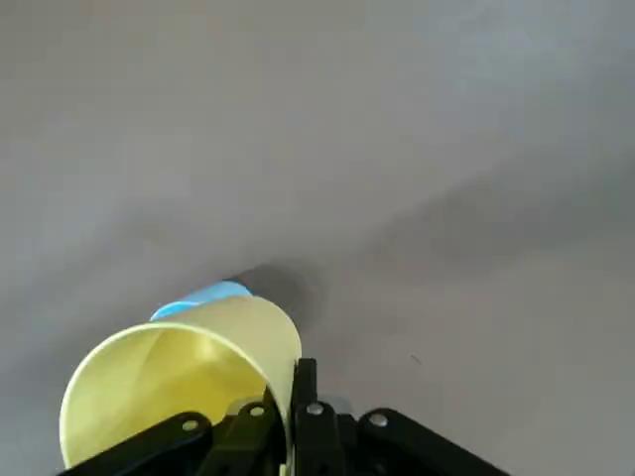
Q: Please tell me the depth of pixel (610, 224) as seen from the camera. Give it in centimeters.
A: The camera is 30.2 cm from pixel (610, 224).
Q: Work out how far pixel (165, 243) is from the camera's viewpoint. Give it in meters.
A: I'd estimate 0.370 m.
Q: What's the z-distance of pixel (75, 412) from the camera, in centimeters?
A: Its depth is about 12.7 cm.
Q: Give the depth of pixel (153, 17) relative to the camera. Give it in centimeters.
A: The camera is 32.8 cm from pixel (153, 17).
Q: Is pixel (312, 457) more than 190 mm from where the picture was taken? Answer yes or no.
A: no
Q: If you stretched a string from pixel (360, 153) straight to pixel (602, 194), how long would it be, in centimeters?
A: About 19.3 cm.
